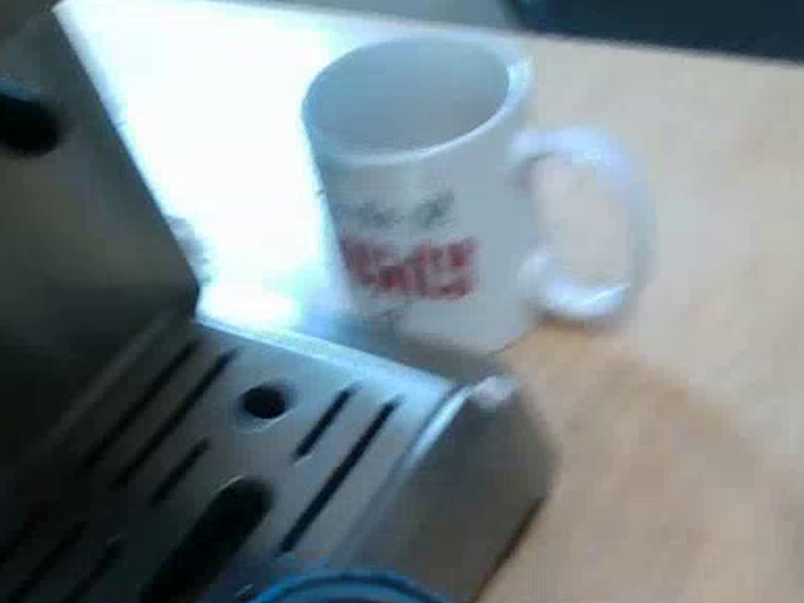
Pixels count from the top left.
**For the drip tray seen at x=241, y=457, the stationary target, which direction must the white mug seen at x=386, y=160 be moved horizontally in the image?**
Left

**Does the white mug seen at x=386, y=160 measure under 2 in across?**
No

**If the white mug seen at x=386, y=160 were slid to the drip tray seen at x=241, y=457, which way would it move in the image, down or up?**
Down

